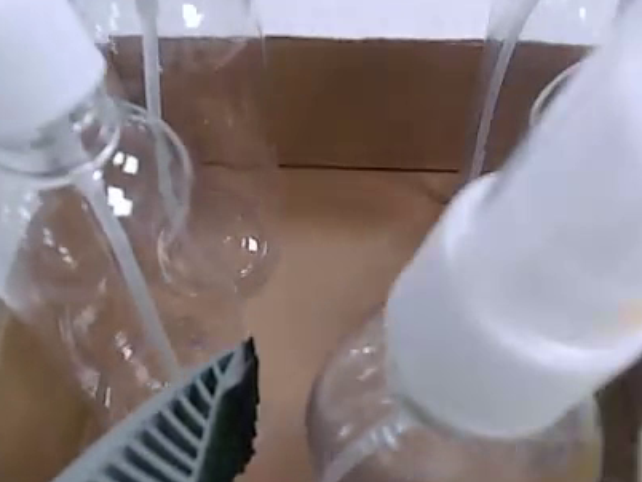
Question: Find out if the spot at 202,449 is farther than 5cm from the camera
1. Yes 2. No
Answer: 1. Yes

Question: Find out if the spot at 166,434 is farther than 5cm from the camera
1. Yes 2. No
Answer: 1. Yes

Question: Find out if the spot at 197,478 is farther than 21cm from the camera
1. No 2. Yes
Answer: 1. No

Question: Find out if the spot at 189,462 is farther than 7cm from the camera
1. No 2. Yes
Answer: 2. Yes

